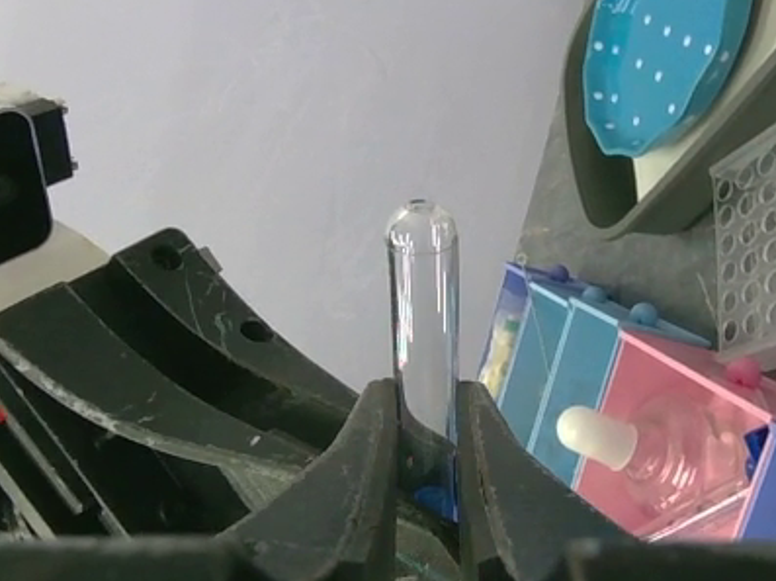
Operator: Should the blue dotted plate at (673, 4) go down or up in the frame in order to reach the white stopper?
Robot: Down
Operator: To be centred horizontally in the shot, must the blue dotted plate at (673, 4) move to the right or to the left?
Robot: Left
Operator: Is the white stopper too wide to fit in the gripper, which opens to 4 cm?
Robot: No
